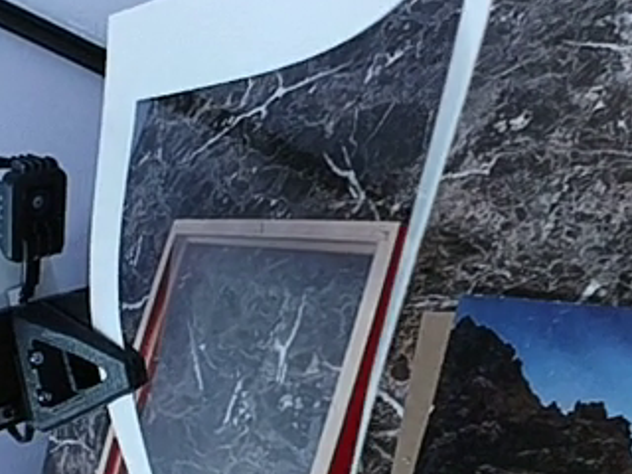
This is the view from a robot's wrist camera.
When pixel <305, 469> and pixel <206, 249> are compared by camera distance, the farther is pixel <206, 249>.
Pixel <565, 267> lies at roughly 34.8 cm from the camera.
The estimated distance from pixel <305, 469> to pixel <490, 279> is 18.3 cm.
